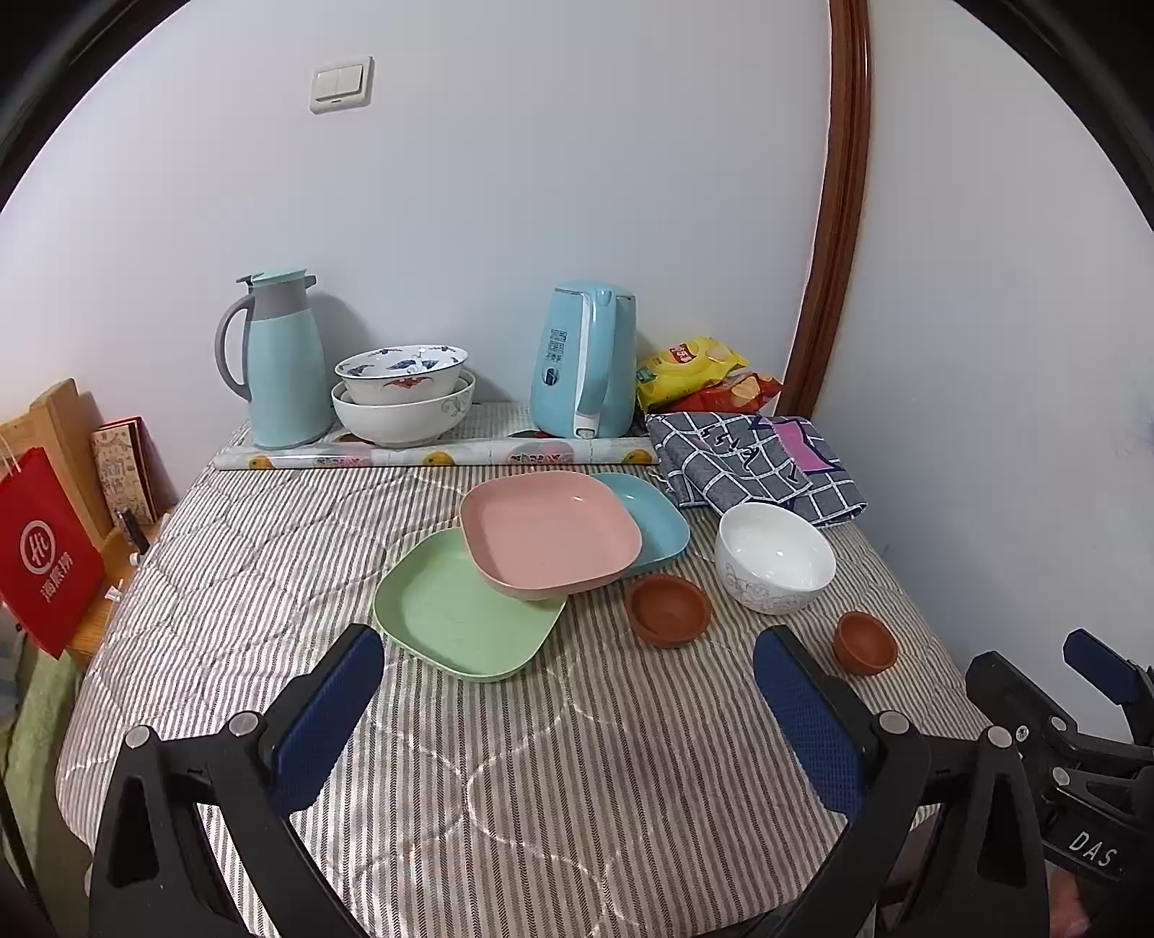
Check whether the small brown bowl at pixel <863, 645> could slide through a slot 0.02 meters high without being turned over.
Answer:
No
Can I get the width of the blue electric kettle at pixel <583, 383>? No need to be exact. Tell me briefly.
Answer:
Approximately 0.13 meters.
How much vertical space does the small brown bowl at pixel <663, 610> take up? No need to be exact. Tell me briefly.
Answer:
It's 0.03 meters tall.
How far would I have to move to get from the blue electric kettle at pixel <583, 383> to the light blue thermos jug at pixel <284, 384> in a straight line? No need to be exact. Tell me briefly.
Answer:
0.39 meters
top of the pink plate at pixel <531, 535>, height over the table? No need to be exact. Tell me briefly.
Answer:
Its top is 0.06 meters up.
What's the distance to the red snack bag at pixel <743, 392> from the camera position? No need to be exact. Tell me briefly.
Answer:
Close to 0.56 meters.
